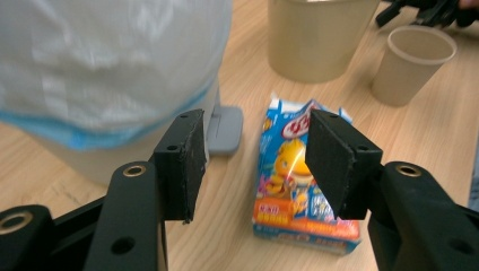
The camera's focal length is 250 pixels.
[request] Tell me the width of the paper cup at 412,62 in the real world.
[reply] 6.9 cm.
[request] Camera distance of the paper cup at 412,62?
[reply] 27.5 cm.
